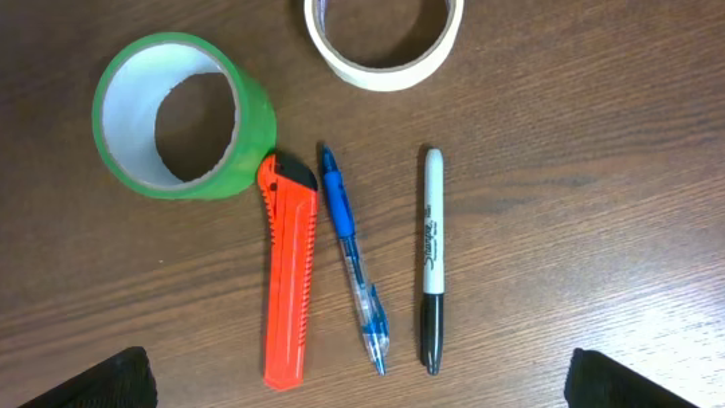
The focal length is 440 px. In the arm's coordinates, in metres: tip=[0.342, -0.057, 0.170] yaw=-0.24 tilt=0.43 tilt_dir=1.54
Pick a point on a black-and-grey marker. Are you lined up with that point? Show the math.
Black-and-grey marker: pixel (435, 259)
Going straight down, the gripper lands at: (392, 263)
Offset right in the picture ≈ 0.025 m
Offset up in the picture ≈ 0.005 m
Picture right, in the arm's axes = (cos(yaw), sin(yaw)) = (cos(-0.24), sin(-0.24)) = (0.971, -0.238)
Picture up, in the arm's axes = (-sin(yaw), cos(yaw)) = (0.238, 0.971)
Move = offset right · picture right + offset up · picture up = 0.025 · (0.971, -0.238) + 0.005 · (0.238, 0.971) = (0.025, -0.001) m
New position = tip + move = (0.342, -0.057) + (0.025, -0.001) = (0.367, -0.058) m
Distance to move = √(0.025² + (-0.001)²) = 0.025 m
Lined up (within 0.02 m)? 0.025 ≥ 0.02, so no
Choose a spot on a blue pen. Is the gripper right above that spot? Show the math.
Blue pen: pixel (369, 308)
Going straight down, the gripper lands at: (392, 263)
Offset right in the picture ≈ -0.013 m
Offset up in the picture ≈ -0.026 m
Picture right, in the arm's axes = (cos(yaw), sin(yaw)) = (cos(-0.24), sin(-0.24)) = (0.971, -0.238)
Picture up, in the arm's axes = (-sin(yaw), cos(yaw)) = (0.238, 0.971)
Move = offset right · picture right + offset up · picture up = -0.013 · (0.971, -0.238) + (-0.026) · (0.238, 0.971) = (-0.019, -0.022) m
New position = tip + move = (0.342, -0.057) + (-0.019, -0.022) = (0.323, -0.079) m
Distance to move = √((-0.019)² + (-0.022)²) = 0.029 m
Lined up (within 0.02 m)? 0.029 ≥ 0.02, so no
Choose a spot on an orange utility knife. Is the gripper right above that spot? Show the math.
Orange utility knife: pixel (285, 177)
Going straight down, the gripper lands at: (392, 263)
Offset right in the picture ≈ -0.064 m
Offset up in the picture ≈ 0.053 m
Picture right, in the arm's axes = (cos(yaw), sin(yaw)) = (cos(-0.24), sin(-0.24)) = (0.971, -0.238)
Picture up, in the arm's axes = (-sin(yaw), cos(yaw)) = (0.238, 0.971)
Move = offset right · picture right + offset up · picture up = -0.064 · (0.971, -0.238) + 0.053 · (0.238, 0.971) = (-0.050, 0.067) m
New position = tip + move = (0.342, -0.057) + (-0.050, 0.067) = (0.292, 0.010) m
Distance to move = √((-0.050)² + 0.067²) = 0.084 m
Lined up (within 0.02 m)? 0.084 ≥ 0.02, so no
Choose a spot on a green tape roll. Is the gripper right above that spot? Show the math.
Green tape roll: pixel (169, 57)
Going straight down, the gripper lands at: (392, 263)
Offset right in the picture ≈ -0.128 m
Offset up in the picture ≈ 0.121 m
Picture right, in the arm's axes = (cos(yaw), sin(yaw)) = (cos(-0.24), sin(-0.24)) = (0.971, -0.238)
Picture up, in the arm's axes = (-sin(yaw), cos(yaw)) = (0.238, 0.971)
Move = offset right · picture right + offset up · picture up = -0.128 · (0.971, -0.238) + 0.121 · (0.238, 0.971) = (-0.095, 0.148) m
New position = tip + move = (0.342, -0.057) + (-0.095, 0.148) = (0.247, 0.091) m
Distance to move = √((-0.095)² + 0.148²) = 0.176 m
Lined up (within 0.02 m)? 0.176 ≥ 0.02, so no
